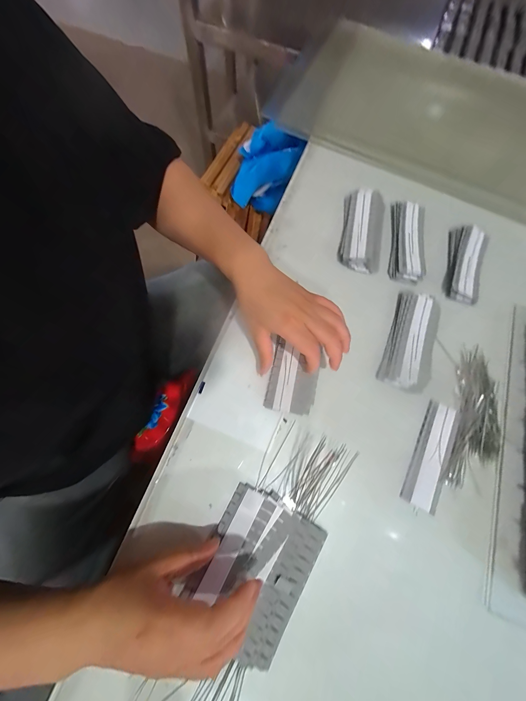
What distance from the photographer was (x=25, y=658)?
0.614 ft

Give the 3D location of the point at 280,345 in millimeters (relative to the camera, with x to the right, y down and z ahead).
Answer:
(22, -6, 336)

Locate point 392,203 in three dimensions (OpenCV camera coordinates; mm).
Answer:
(216, -245, 434)

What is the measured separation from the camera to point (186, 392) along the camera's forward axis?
58.4cm

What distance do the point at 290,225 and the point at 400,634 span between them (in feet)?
1.701

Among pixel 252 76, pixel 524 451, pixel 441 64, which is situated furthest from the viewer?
pixel 252 76

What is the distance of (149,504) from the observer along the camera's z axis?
284 mm

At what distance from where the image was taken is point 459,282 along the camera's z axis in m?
0.365

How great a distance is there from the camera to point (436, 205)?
443 millimetres

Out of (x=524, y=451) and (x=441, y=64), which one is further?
(x=441, y=64)

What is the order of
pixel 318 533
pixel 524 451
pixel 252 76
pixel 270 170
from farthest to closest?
pixel 252 76 → pixel 270 170 → pixel 524 451 → pixel 318 533

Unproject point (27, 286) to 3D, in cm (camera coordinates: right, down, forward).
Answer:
(-30.2, -8.2, 33.4)

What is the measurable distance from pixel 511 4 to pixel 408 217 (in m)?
1.093

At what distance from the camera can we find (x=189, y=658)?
185 mm

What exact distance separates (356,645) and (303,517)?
5.67 inches

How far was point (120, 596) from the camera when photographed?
0.194 metres

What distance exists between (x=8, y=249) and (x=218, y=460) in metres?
0.363

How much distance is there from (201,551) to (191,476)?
7.3cm

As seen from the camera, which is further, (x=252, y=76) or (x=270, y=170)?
(x=252, y=76)

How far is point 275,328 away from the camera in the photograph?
0.893 ft

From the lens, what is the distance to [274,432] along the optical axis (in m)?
0.310

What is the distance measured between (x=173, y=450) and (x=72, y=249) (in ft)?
0.973

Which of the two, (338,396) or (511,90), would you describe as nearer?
(338,396)
